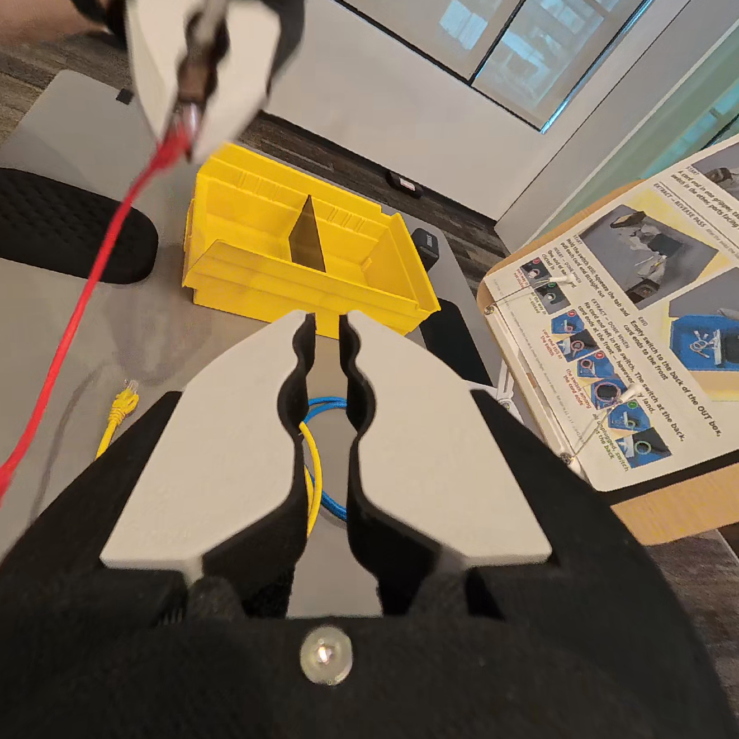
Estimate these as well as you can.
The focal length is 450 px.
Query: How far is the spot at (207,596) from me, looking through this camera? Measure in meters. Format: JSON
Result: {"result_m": 0.059}
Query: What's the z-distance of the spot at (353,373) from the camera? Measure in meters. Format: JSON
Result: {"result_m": 0.101}
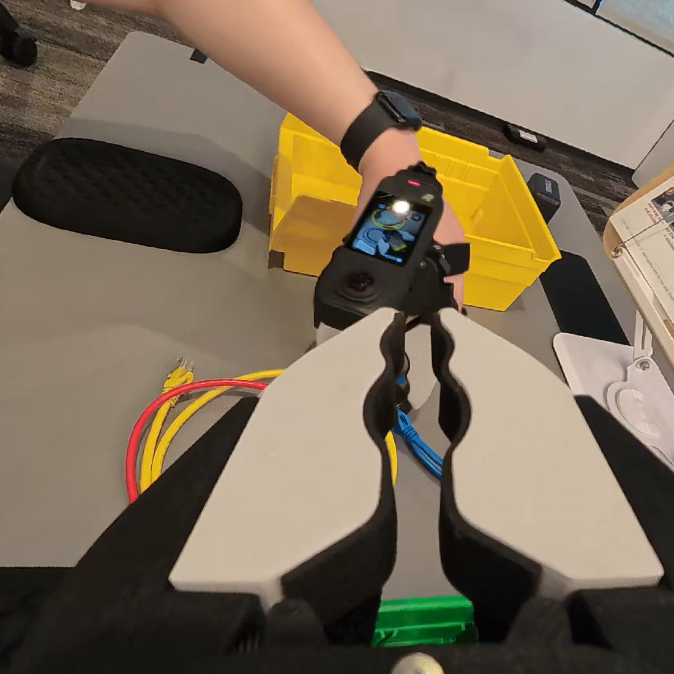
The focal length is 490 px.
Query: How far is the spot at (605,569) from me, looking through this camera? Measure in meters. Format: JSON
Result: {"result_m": 0.059}
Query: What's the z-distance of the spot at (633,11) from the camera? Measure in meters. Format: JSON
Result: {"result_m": 2.612}
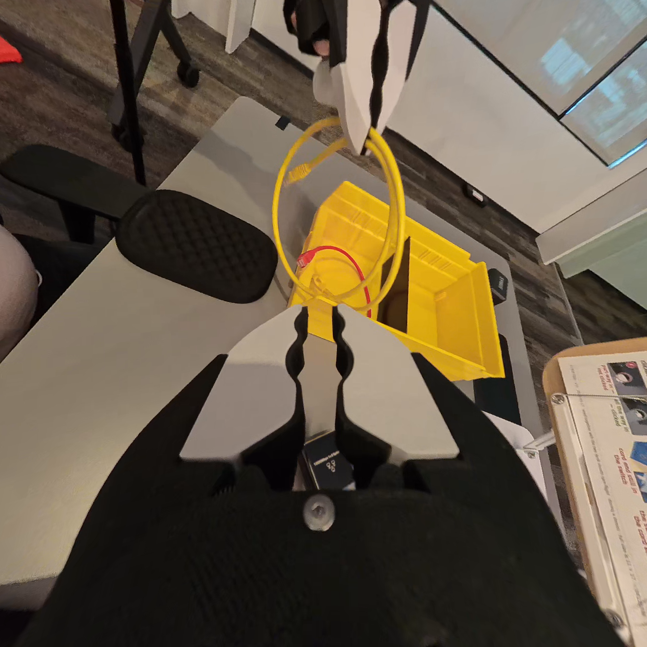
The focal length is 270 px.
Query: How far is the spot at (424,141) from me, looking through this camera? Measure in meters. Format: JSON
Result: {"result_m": 2.465}
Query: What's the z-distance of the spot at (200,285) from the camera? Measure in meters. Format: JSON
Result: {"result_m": 0.326}
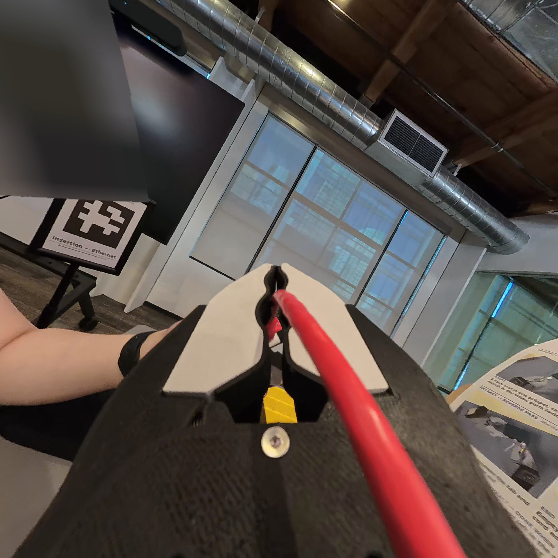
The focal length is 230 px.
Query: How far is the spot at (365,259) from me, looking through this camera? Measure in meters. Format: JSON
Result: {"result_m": 3.276}
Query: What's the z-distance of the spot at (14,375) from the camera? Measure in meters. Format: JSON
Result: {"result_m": 0.257}
